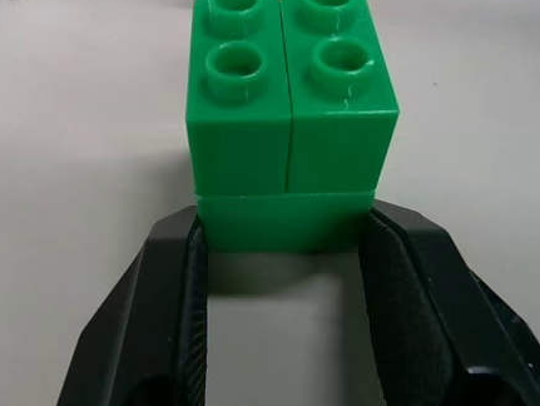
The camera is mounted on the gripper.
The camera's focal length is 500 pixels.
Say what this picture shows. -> A black two-fingered gripper is at a stack of green toy bricks above a pale surface.
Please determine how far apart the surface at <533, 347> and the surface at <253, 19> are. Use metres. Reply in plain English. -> A straight line from the surface at <533, 347> to the surface at <253, 19> would be 0.066 metres long.
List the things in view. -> Green toy bricks, black gripper fingers, pale surface
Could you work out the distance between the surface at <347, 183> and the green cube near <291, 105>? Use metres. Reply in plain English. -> As the crow flies, the surface at <347, 183> to the green cube near <291, 105> is 0.019 metres.
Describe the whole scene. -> Two black gripper fingers reach in from the bottom of the image, one on each side of a green toy brick. Two more green bricks with round hollow studs sit side by side on top of it. The background is a plain, pale surface with soft shadows.
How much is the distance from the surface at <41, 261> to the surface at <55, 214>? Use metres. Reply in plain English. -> The estimated distance from the surface at <55, 214> to the surface at <41, 261> is 0.011 metres.
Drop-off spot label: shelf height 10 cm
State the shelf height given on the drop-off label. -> 10 cm
